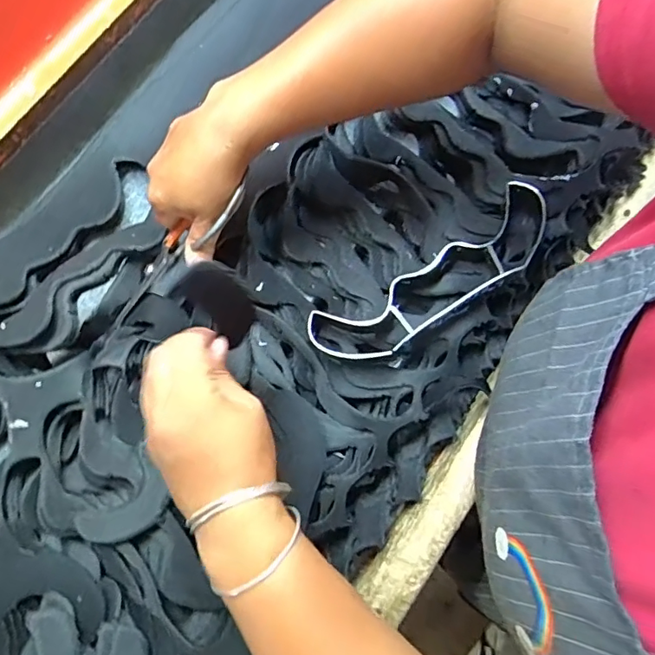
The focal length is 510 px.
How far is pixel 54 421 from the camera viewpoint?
17.35 inches

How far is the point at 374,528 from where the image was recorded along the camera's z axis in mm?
430

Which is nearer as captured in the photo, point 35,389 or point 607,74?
point 607,74

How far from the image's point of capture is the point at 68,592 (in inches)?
16.29

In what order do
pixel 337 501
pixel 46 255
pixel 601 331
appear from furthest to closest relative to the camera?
pixel 46 255 > pixel 337 501 > pixel 601 331

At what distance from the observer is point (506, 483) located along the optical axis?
0.956 feet

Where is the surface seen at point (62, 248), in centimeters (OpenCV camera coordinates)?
(-24.5, -7.4, 47.6)

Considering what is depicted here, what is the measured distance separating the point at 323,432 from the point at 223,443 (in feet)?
0.504

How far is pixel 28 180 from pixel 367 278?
0.360 meters

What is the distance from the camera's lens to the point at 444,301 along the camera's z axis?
1.545 feet

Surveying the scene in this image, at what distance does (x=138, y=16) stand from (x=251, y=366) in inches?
13.57

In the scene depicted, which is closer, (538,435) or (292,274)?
(538,435)

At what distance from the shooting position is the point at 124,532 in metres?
0.424

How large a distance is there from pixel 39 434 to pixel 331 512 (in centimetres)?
25.2

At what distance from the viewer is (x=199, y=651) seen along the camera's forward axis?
40.4 cm

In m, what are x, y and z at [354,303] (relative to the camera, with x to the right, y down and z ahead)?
(0.026, -0.022, 0.482)

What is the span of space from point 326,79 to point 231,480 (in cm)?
26.4

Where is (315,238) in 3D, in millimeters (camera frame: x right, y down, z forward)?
(-11, -86, 499)

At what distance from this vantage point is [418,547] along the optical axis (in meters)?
0.428

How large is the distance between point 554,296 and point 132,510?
0.363 metres

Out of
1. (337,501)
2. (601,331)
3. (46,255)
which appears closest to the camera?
(601,331)

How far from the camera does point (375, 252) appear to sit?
49.7cm
